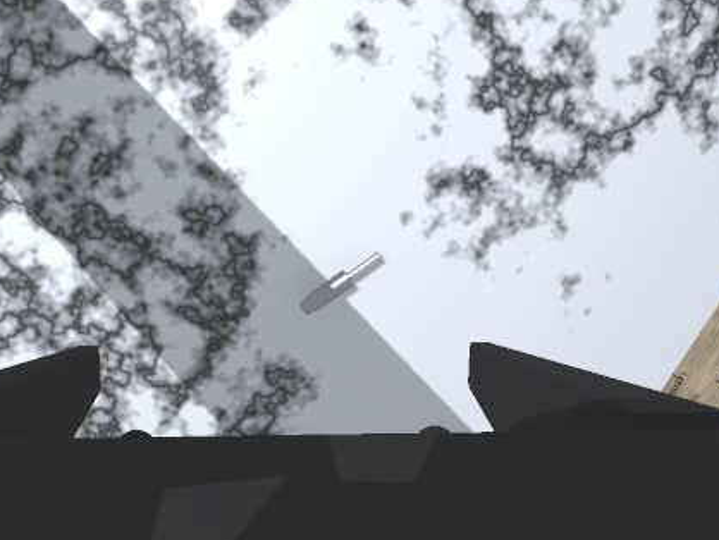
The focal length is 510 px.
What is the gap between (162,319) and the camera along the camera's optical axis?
0.231 m

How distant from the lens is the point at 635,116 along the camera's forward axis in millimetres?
253

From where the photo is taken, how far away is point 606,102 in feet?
0.818

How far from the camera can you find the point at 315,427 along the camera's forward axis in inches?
10.04

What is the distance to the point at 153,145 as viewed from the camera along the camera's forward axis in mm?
216

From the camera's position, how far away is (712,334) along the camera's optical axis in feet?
3.983

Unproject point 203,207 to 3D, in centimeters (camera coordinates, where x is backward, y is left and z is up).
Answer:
(-22.5, 7.1, 2.8)

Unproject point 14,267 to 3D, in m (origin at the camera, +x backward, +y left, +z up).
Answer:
(-0.215, 0.155, 0.001)

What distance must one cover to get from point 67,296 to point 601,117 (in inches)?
10.25

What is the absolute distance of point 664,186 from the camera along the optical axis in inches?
10.35

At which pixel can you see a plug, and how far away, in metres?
(336, 286), 0.234 metres

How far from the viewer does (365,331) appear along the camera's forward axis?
0.820ft
